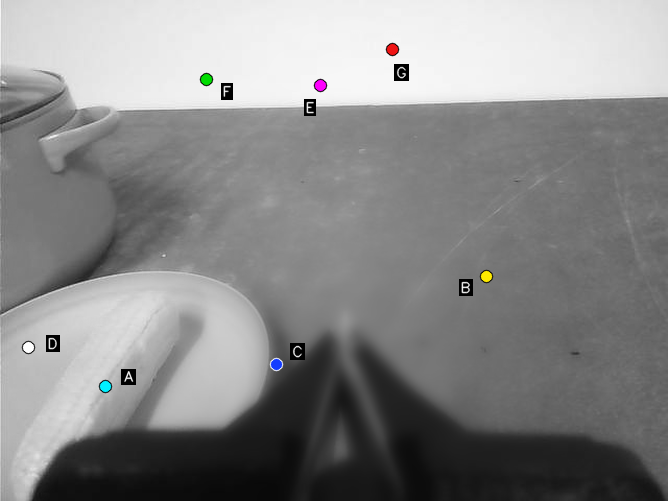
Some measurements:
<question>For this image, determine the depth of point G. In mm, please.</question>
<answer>699 mm.</answer>
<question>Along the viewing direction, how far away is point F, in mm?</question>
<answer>763 mm.</answer>
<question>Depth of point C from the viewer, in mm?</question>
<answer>293 mm.</answer>
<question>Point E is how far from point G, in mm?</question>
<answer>125 mm.</answer>
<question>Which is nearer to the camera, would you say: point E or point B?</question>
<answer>Point B.</answer>
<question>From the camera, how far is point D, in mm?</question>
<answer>305 mm.</answer>
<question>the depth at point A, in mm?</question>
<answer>235 mm.</answer>
